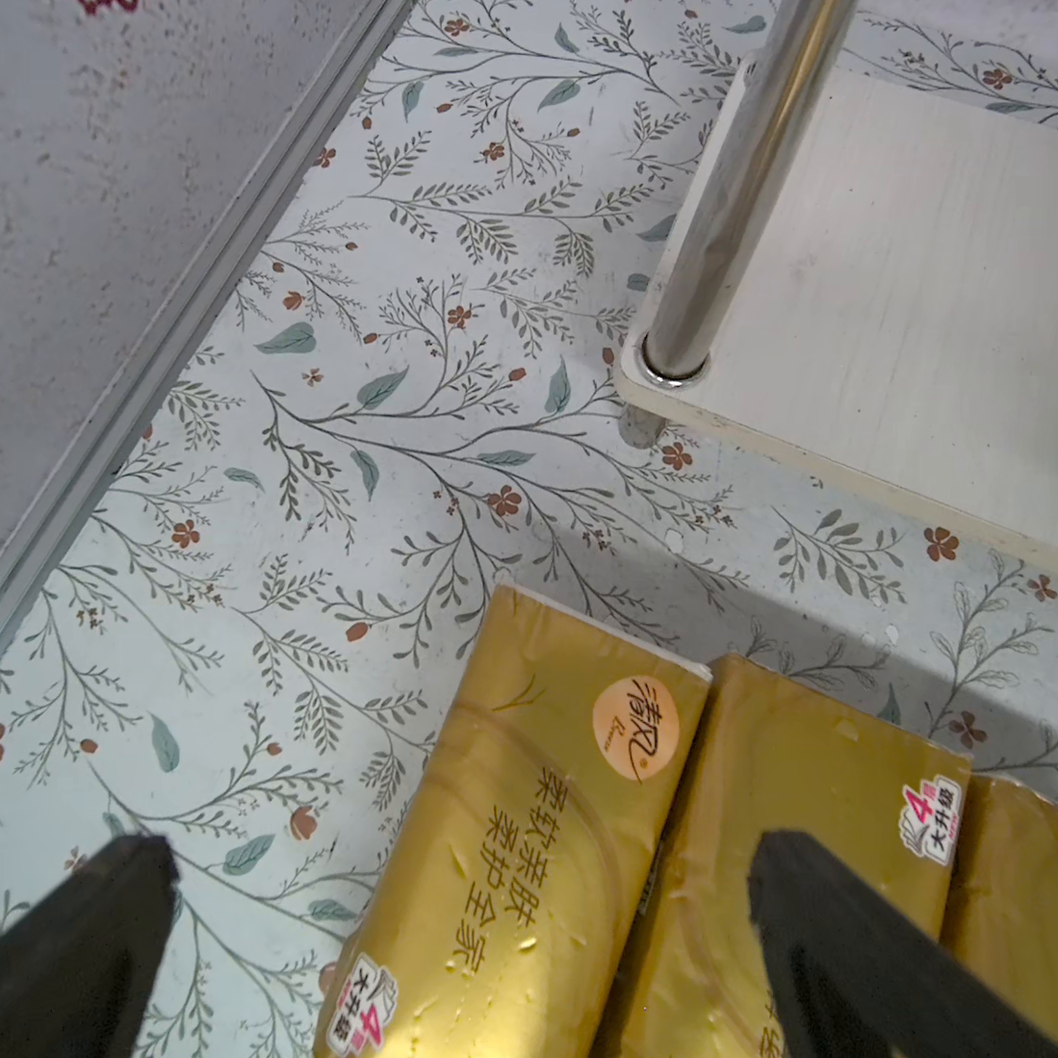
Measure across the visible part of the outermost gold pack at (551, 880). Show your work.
Physical size ≈ 7.7 cm
Endpoints: (402, 826), (634, 911)
Size in pixels = sqrt((634 - 402)^2 + (911 - 826)^2) = 247 px
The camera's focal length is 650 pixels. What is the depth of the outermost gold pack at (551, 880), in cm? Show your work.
Distance = focal length * physical size / size in pixels = 650 * 7.7 / 247 = 20.3 cm
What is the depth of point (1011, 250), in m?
0.280
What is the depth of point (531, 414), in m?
0.339
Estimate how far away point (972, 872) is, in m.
0.202
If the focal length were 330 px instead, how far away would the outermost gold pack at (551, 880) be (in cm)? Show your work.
Distance = focal length * physical size / size in pixels = 330 * 7.7 / 247 = 10.3 cm
